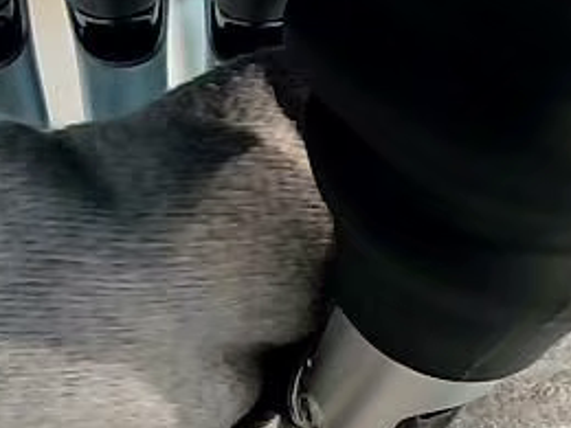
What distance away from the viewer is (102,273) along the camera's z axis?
0.236 ft

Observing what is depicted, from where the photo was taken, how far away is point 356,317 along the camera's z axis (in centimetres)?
7.4

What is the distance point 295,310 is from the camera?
0.268ft

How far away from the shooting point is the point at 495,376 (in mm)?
78

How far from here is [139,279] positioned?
7.3cm

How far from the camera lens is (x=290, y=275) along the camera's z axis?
0.259 ft

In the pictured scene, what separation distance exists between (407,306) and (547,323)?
0.043 ft

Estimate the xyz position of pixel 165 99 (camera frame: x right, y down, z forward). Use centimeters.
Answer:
(-1.5, -1.4, 8.7)

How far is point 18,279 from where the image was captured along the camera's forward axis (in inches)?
2.74

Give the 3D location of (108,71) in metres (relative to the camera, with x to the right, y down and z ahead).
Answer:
(-0.034, -0.027, 0.134)

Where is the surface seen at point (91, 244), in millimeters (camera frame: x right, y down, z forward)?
(-21, 3, 73)

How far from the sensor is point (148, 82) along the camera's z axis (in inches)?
5.34

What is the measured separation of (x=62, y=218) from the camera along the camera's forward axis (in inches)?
2.90

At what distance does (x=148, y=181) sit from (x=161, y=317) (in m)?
0.016

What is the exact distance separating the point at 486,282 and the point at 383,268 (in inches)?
0.41
